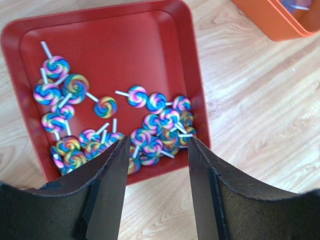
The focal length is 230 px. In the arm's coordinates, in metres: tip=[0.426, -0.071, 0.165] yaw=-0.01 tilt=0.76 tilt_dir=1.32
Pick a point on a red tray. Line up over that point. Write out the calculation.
Red tray: pixel (106, 33)
Going straight down, the gripper lands at: (133, 112)
Gap right in the picture ≈ -0.034 m
Gap up in the picture ≈ 0.098 m
Picture right, in the arm's axes = (cos(yaw), sin(yaw)) = (cos(-0.01), sin(-0.01)) = (1.000, -0.010)
Picture up, in the arm's axes = (-sin(yaw), cos(yaw)) = (0.010, 1.000)
Move = gap right × picture right + gap up × picture up = -0.034 × (1.000, -0.010) + 0.098 × (0.010, 1.000) = (-0.033, 0.098) m
Target = tip + move = (0.426, -0.071) + (-0.033, 0.098) = (0.393, 0.027) m
Length of the move = √((-0.033)² + 0.098²) = 0.103 m
Lined up before the move (within 0.02 m)? 0.103 ≥ 0.02, so no
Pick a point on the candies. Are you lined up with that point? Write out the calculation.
Candies: pixel (106, 106)
Going straight down, the gripper lands at: (133, 112)
Gap right in the picture ≈ -0.035 m
Gap up in the picture ≈ 0.010 m
Picture right, in the arm's axes = (cos(yaw), sin(yaw)) = (cos(-0.01), sin(-0.01)) = (1.000, -0.010)
Picture up, in the arm's axes = (-sin(yaw), cos(yaw)) = (0.010, 1.000)
Move = gap right × picture right + gap up × picture up = -0.035 × (1.000, -0.010) + 0.010 × (0.010, 1.000) = (-0.035, 0.010) m
Target = tip + move = (0.426, -0.071) + (-0.035, 0.010) = (0.391, -0.061) m
Length of the move = √((-0.035)² + 0.010²) = 0.036 m
Lined up (within 0.02 m)? 0.036 ≥ 0.02, so no
